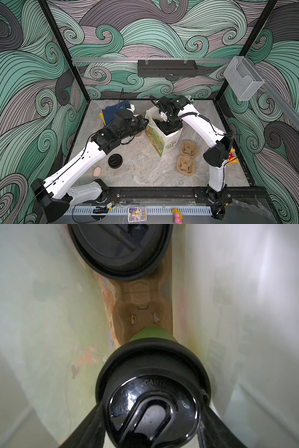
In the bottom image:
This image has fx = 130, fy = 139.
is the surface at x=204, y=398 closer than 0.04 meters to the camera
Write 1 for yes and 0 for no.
0
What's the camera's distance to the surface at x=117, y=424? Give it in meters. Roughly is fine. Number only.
0.08
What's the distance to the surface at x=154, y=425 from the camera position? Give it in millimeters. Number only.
78
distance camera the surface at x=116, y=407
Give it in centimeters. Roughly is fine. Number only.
8
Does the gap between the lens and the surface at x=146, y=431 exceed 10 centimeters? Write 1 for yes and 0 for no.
0
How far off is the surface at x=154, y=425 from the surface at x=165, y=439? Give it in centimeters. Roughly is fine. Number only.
1
